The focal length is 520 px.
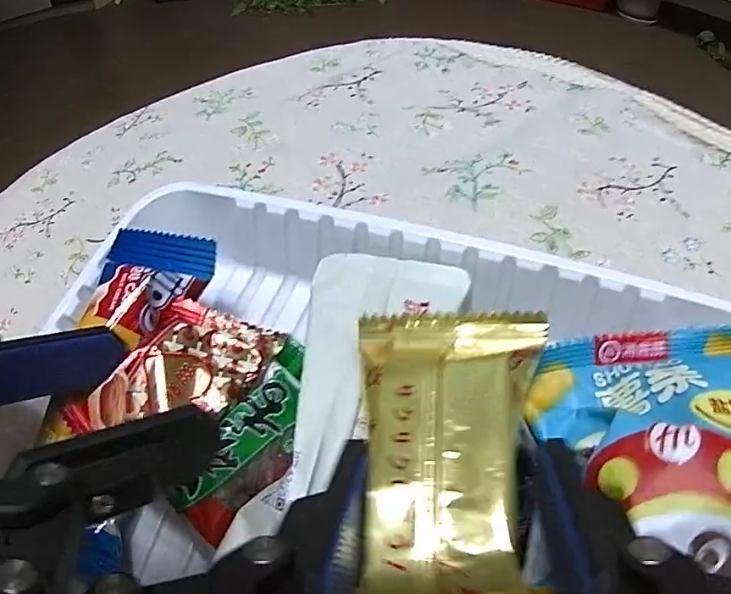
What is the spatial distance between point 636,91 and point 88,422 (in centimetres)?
35.5

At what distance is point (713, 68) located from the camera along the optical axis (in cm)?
134.7

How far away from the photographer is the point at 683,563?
0.204 feet

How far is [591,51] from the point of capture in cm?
140.6

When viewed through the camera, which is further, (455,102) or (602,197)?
(455,102)

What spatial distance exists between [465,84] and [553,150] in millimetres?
89

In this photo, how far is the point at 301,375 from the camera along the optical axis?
0.160 m

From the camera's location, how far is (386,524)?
9.8 centimetres

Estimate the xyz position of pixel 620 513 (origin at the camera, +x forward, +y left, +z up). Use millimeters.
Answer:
(79, -45, -39)

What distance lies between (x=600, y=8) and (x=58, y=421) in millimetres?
2046

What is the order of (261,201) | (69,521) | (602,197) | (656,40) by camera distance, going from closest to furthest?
(69,521)
(261,201)
(602,197)
(656,40)

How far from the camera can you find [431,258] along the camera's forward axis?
0.609 ft

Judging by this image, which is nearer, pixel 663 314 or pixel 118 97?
pixel 663 314

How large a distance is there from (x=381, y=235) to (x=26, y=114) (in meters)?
2.069

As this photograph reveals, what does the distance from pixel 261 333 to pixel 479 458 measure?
0.088 meters

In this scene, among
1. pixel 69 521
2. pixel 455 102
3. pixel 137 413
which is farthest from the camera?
pixel 455 102

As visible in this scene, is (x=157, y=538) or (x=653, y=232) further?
(x=653, y=232)

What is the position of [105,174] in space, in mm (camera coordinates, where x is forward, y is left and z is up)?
(315, 178, 83)

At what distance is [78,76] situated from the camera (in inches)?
68.08

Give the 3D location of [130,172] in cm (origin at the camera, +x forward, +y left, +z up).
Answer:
(31.0, 15.6, 8.1)

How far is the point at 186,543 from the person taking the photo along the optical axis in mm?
156

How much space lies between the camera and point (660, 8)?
1551 mm

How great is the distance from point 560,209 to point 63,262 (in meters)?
0.271
